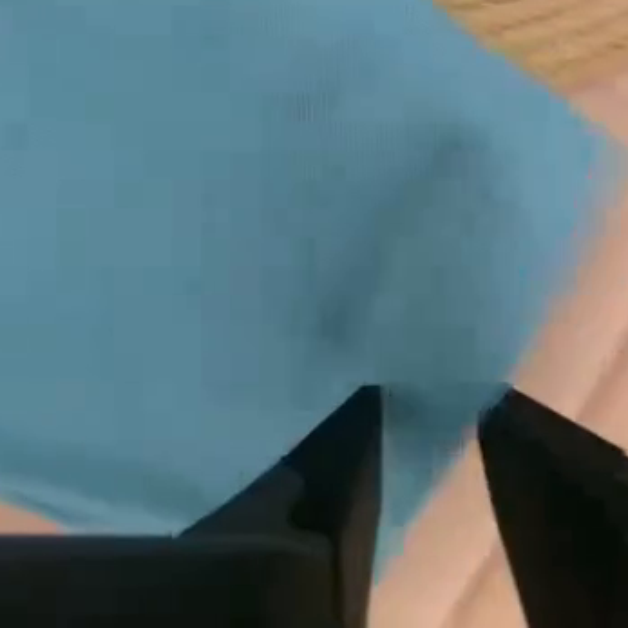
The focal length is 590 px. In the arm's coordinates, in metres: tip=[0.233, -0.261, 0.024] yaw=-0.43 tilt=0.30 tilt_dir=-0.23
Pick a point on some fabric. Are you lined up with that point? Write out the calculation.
Fabric: pixel (190, 201)
Where the gripper would land: (397, 368)
Gap right in the picture ≈ -0.040 m
Gap up in the picture ≈ 0.038 m
Picture right, in the arm's axes = (cos(yaw), sin(yaw)) = (cos(-0.43), sin(-0.43)) = (0.909, -0.417)
Picture up, in the arm's axes = (-sin(yaw), cos(yaw)) = (0.417, 0.909)
Move = gap right × picture right + gap up × picture up = -0.040 × (0.909, -0.417) + 0.038 × (0.417, 0.909) = (-0.021, 0.051) m
New position = tip + move = (0.233, -0.261) + (-0.021, 0.051) = (0.212, -0.210) m
Length of the move = √((-0.021)² + 0.051²) = 0.055 m
Lined up (within 0.02 m)? 0.055 ≥ 0.02, so no
